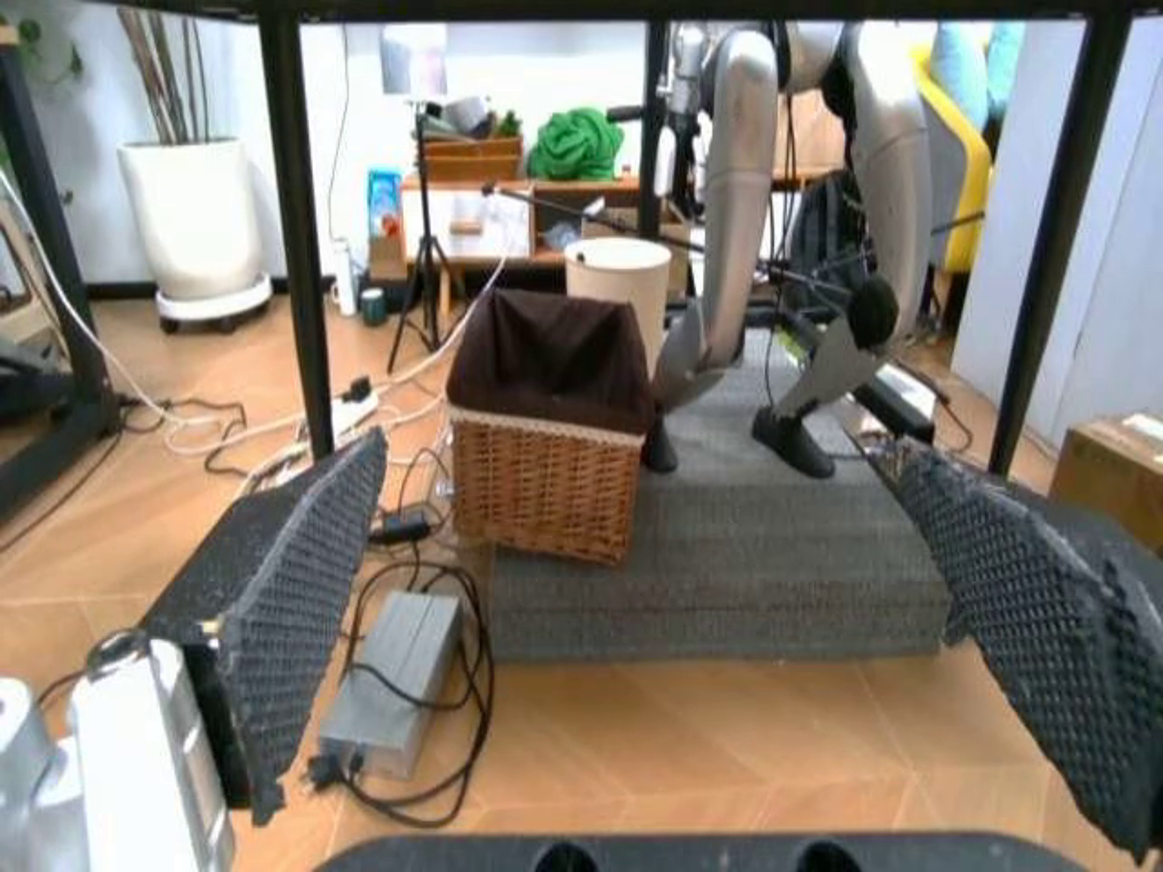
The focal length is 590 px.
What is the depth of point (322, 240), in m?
2.475
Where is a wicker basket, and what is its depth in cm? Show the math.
Location: (542, 485)
Edges: (454, 474), (632, 500)
Apparent span = sqrt((632 - 454)**2 + (500 - 474)**2) = 180 px
Actual span ~ 28.6 cm
Depth = focal length * actual span / apparent span = 590 * 28.6 / 180 = 93.7 cm
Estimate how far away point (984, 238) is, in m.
1.745
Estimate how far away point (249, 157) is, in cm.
234.8
